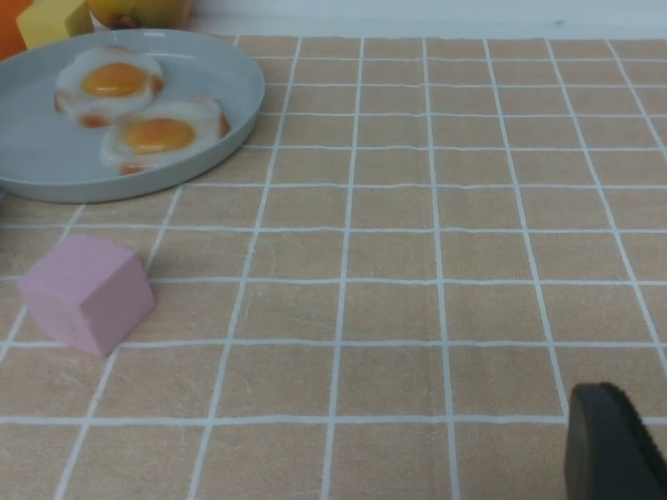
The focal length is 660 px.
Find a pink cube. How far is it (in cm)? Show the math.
Location: (87, 292)
Edge pixels: (44, 334), (134, 250)
Size in pixels = √((134 − 44)² + (334 − 250)²) = 123 px
Real size ≈ 5.4 cm
Distance from the camera = focal length × real size / size in pixels = 660 × 5.4 / 123 = 29.0 cm
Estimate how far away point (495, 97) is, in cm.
45.4
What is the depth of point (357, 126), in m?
0.425
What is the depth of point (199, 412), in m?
0.265
